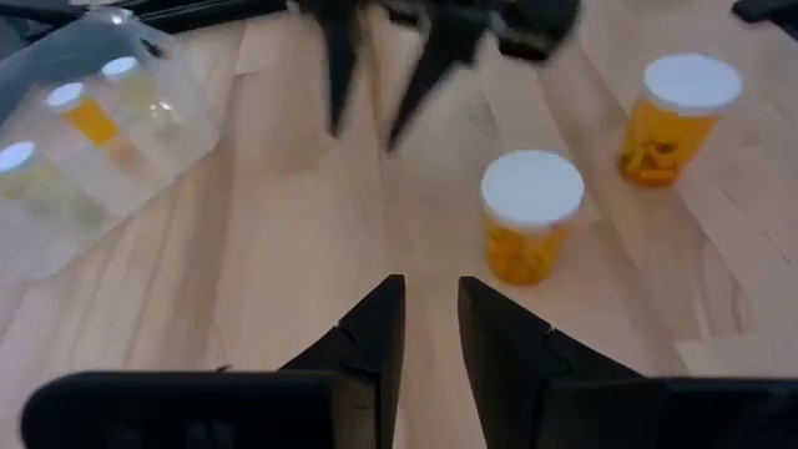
From the end effector fingertips to the large round white cap near [23, 151] it is 31 cm.
